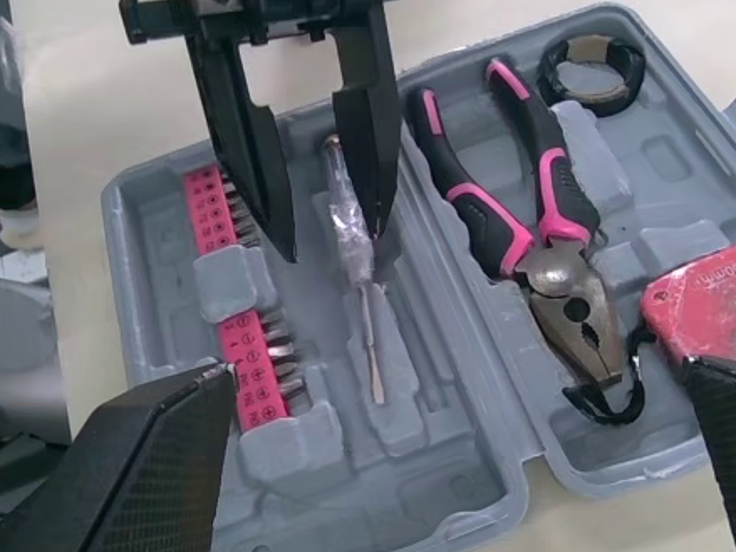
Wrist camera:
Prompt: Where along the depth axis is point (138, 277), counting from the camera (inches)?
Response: Roughly 10.3 inches.

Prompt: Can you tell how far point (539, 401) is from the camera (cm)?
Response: 20.9 centimetres or so.

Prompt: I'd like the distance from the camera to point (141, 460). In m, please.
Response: I'd say 0.067 metres.

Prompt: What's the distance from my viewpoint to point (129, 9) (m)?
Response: Roughly 0.199 metres from the viewpoint.

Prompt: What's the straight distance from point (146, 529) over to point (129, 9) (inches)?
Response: 6.9 inches or so.

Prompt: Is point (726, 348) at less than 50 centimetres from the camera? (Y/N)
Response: Y.

